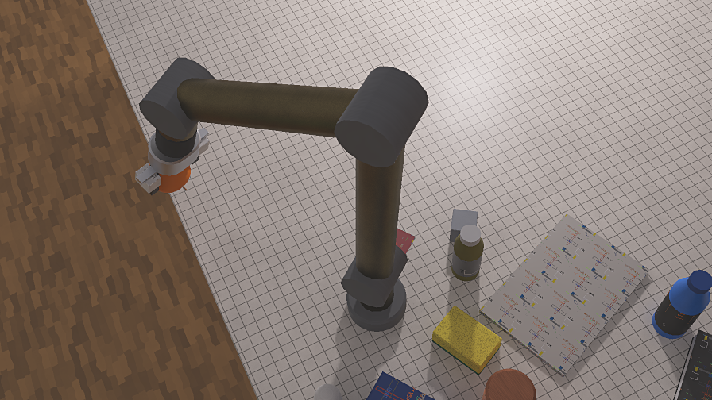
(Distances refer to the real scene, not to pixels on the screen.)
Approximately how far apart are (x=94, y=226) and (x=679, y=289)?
1.631 m

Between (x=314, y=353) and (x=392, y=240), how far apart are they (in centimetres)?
28.3

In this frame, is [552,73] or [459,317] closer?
[459,317]

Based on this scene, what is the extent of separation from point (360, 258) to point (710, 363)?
52.8cm

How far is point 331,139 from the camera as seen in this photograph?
1390mm

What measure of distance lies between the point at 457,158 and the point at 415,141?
0.081 m

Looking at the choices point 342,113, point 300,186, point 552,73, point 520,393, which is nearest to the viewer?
point 342,113

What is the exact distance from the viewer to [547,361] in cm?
114.6

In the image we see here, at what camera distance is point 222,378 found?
1.948 m

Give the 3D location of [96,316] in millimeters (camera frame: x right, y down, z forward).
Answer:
(-683, 306, 2055)

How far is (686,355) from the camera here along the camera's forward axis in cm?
115.0

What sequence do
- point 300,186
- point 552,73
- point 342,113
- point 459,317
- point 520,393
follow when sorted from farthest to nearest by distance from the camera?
point 552,73 > point 300,186 > point 459,317 > point 520,393 > point 342,113

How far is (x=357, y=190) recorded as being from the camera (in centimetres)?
90.4

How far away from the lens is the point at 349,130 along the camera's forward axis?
2.527ft

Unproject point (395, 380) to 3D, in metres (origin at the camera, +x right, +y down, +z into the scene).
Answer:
(0.055, 0.251, 1.084)

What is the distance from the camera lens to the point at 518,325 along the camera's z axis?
1.178 meters

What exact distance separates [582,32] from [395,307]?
0.684m

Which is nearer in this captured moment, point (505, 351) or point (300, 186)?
point (505, 351)

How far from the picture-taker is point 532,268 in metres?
1.226

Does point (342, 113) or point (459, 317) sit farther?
point (459, 317)

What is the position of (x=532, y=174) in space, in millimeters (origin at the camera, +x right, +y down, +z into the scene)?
(300, -44, 1329)

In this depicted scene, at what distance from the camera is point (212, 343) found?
6.555ft

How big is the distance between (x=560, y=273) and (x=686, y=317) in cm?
19.6
